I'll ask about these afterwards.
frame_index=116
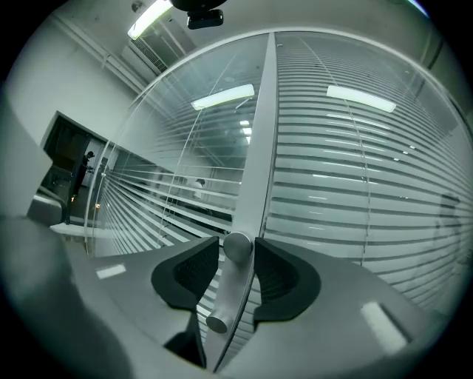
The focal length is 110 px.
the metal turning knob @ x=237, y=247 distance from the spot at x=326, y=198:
144 mm
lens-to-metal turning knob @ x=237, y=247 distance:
101 mm
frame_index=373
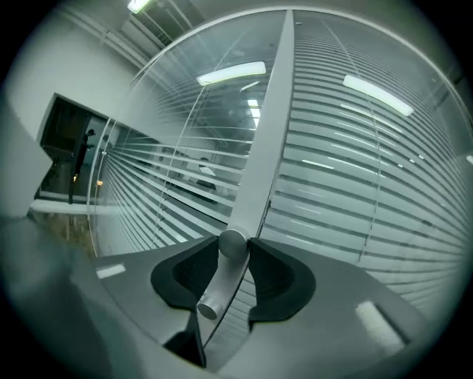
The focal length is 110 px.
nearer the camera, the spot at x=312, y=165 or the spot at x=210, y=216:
the spot at x=312, y=165
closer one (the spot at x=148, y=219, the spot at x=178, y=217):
the spot at x=178, y=217
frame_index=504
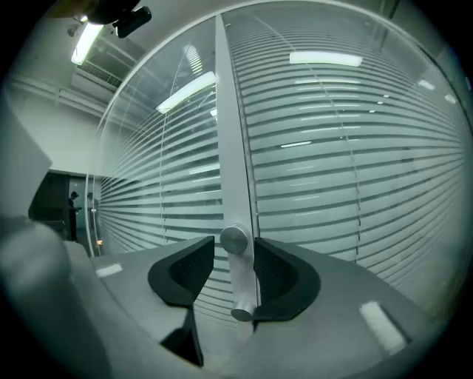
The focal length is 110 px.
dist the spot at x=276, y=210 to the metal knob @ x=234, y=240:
73 mm
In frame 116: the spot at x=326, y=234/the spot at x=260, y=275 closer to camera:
the spot at x=260, y=275
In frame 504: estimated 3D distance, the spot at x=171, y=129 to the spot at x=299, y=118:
258 mm
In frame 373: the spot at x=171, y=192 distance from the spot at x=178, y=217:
53 mm
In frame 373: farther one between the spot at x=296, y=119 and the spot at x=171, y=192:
the spot at x=171, y=192
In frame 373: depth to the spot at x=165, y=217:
198 mm
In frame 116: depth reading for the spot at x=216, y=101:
284 mm
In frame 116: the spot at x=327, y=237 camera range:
125 mm
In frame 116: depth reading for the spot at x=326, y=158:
150 mm
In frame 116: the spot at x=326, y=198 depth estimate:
140 mm
